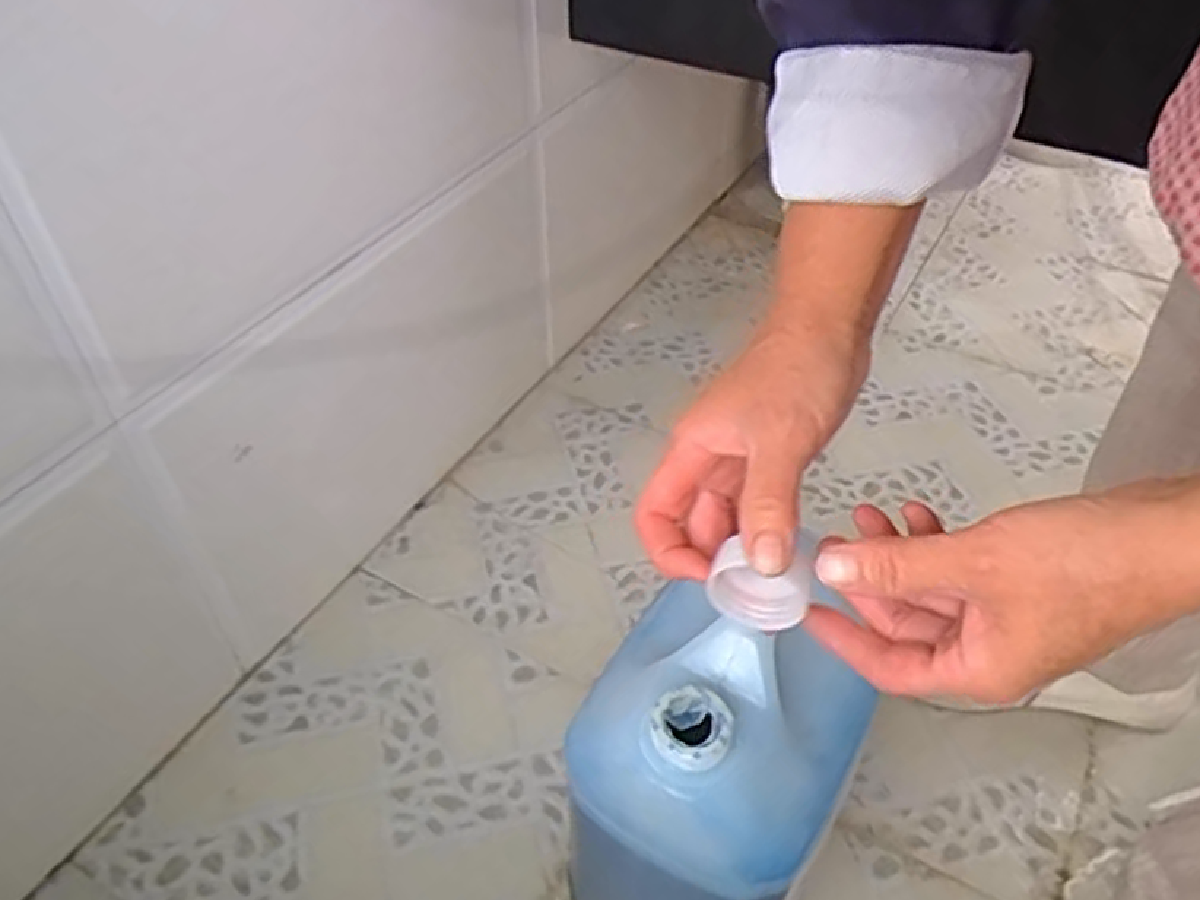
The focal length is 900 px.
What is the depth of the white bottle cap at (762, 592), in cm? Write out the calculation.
Endpoints: (705, 583), (812, 583)
True span ≈ 4.5 cm
Span in pixels = 812 − 705 = 107 px
Distance from the camera = focal length × true span ÷ span in pixels = 900 × 4.5 ÷ 107 = 37.9 cm
